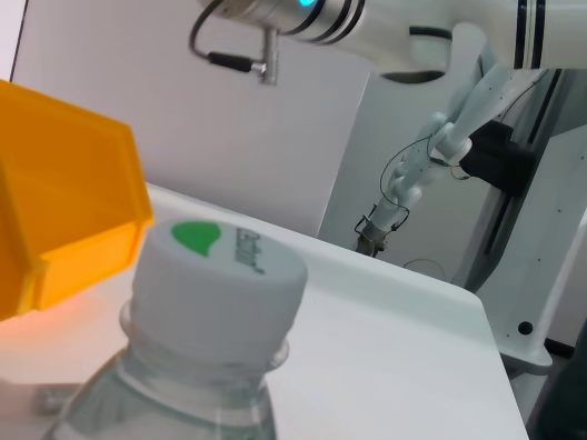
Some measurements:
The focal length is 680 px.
which nearer the cap located at (218, 289) or the yellow bin = The cap
the cap located at (218, 289) breadth = 3 cm
line length the cap located at (218, 289) to the yellow bin located at (75, 208) = 41 cm
